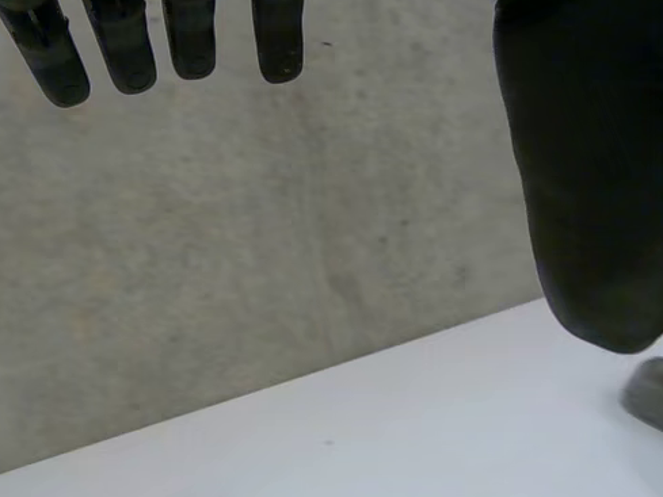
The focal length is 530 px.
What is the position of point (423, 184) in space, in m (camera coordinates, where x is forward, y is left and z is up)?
(0.760, -0.128, 0.090)

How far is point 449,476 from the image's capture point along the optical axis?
0.501 meters

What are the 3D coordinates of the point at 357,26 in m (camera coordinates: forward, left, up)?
(0.705, -0.033, 0.295)

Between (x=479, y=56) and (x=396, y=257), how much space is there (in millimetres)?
311

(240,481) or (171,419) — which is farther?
(171,419)

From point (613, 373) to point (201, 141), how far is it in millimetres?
562

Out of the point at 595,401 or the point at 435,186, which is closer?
the point at 595,401

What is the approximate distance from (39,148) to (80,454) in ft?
1.215

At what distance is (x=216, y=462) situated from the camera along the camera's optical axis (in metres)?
0.554

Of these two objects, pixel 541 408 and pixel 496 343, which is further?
pixel 496 343

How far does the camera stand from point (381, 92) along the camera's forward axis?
2.379 feet

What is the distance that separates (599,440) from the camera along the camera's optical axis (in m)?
0.535

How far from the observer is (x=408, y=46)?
0.731 metres

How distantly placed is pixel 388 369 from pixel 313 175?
0.271 m

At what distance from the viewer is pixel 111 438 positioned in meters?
0.654

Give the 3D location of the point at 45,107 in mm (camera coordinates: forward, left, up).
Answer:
(593, 334, 165)

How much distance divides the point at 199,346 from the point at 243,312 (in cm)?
7.1

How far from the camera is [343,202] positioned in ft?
2.379

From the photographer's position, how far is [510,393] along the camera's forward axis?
24.30 inches

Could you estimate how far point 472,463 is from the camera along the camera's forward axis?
0.513m

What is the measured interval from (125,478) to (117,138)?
38.7cm
